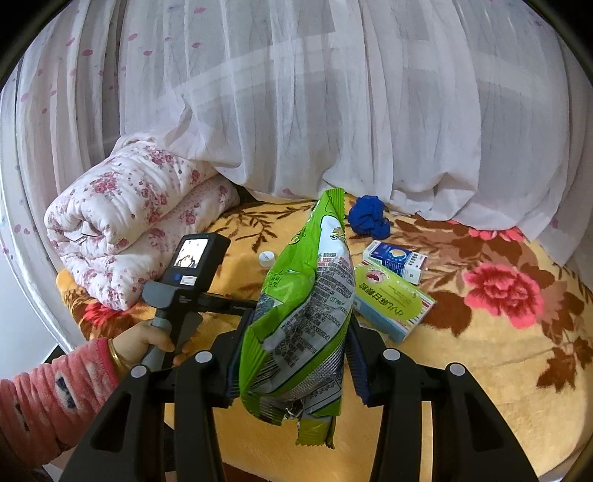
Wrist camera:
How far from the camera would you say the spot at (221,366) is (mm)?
77 millimetres
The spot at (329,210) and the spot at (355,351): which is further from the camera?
The spot at (329,210)
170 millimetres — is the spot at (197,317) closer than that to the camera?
No
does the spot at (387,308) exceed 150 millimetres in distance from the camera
Yes
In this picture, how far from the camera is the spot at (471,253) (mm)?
392 millimetres
